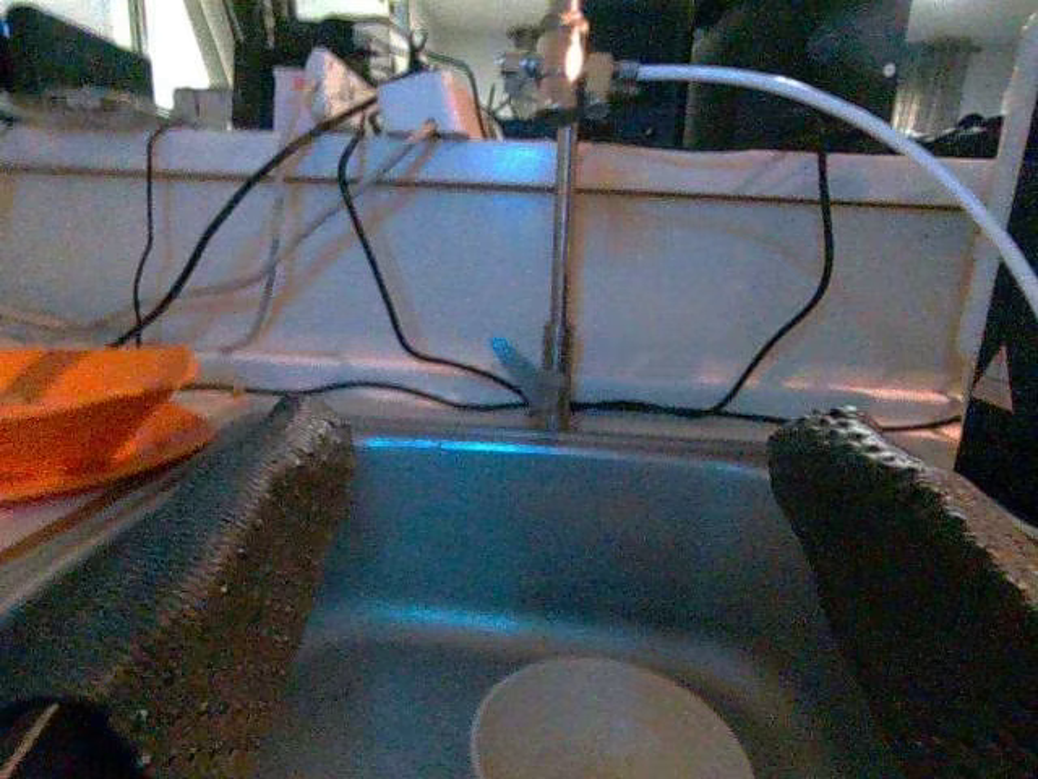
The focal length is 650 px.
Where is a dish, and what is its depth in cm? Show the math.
Pixel: (610, 723)
Endpoints: (476, 718), (720, 718)
Span in pixels = 720 - 476 = 244 px
True span ~ 15.7 cm
Depth = focal length * true span / span in pixels = 650 * 15.7 / 244 = 41.8 cm
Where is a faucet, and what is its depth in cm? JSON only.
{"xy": [560, 245], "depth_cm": 51.1}
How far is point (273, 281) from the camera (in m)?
0.566
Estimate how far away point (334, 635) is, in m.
0.513
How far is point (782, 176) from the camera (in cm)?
50.5
